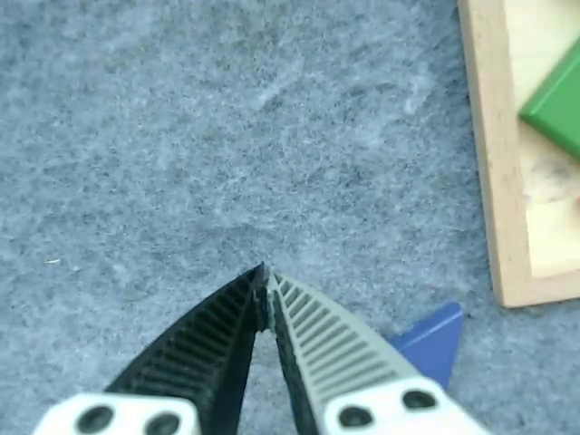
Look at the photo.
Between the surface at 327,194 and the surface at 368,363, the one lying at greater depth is the surface at 327,194.
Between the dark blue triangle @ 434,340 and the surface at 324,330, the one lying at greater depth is the dark blue triangle @ 434,340.
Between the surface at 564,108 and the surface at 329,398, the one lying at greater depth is the surface at 564,108.
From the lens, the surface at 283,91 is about 12.9 centimetres away.
